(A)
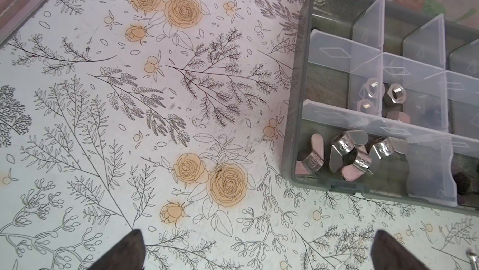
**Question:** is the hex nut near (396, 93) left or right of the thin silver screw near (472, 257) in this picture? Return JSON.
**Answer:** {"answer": "left"}

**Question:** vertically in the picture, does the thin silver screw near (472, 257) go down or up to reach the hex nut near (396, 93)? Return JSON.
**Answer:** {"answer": "up"}

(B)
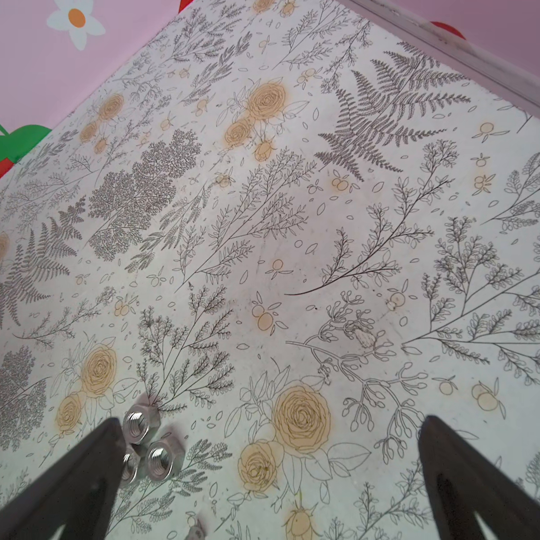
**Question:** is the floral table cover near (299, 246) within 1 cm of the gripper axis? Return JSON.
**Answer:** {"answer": false}

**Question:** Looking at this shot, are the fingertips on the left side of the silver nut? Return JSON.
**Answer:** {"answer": false}

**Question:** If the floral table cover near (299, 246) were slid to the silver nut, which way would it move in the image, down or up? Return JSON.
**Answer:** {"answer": "down"}

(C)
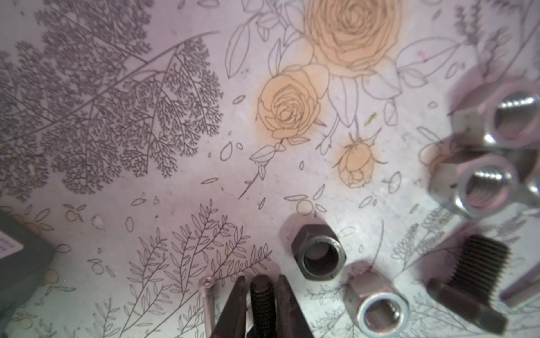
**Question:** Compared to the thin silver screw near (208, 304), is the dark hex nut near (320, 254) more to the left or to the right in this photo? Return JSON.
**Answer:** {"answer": "right"}

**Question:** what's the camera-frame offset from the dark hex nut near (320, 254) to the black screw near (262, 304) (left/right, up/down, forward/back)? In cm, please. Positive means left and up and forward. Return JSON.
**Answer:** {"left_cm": 2.7, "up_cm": -1.9, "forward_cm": -0.5}

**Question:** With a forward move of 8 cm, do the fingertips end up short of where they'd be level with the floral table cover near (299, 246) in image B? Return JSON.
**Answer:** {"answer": true}

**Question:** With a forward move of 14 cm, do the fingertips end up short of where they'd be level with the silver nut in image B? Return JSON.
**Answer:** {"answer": false}

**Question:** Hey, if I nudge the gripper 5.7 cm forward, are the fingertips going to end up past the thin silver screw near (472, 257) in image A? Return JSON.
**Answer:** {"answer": false}

